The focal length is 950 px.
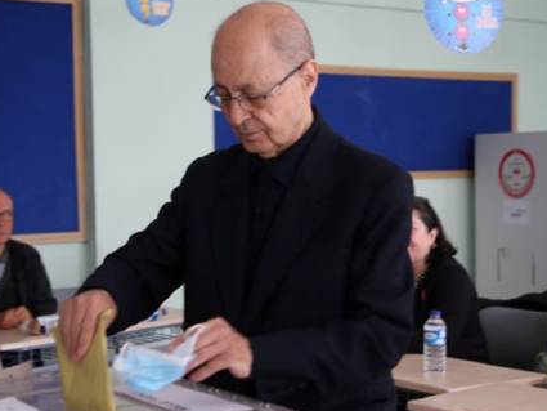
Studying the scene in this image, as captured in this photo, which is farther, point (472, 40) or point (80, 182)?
point (80, 182)

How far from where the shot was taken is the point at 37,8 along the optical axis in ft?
17.9

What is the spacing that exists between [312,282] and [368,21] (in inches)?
235

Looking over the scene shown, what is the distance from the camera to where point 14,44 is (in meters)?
5.40

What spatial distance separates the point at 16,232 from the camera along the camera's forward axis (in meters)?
5.44

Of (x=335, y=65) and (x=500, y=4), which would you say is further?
(x=335, y=65)

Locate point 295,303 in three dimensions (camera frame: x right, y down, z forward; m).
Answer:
(0.03, 0.15, 1.42)

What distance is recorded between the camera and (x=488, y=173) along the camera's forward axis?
25.2 feet

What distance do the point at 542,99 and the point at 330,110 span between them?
234 centimetres

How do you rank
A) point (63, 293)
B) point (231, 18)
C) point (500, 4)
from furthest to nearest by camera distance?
point (63, 293) → point (500, 4) → point (231, 18)

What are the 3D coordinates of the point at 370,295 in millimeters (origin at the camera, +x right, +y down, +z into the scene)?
(139, 130, 1372)

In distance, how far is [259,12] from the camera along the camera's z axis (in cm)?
137

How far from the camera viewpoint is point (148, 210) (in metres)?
5.86

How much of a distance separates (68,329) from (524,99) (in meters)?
7.35

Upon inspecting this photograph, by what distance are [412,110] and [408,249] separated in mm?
6086

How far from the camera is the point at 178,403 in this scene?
122 centimetres

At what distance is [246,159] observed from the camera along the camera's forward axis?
5.17ft

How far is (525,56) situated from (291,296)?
23.4 ft

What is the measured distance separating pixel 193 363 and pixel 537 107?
24.7ft

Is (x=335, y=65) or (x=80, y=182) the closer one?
(x=80, y=182)

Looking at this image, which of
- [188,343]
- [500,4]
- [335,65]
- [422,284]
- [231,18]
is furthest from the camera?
[335,65]

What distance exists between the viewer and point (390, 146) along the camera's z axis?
24.0 feet

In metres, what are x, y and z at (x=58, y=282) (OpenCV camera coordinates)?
(-1.29, 0.46, 5.65)
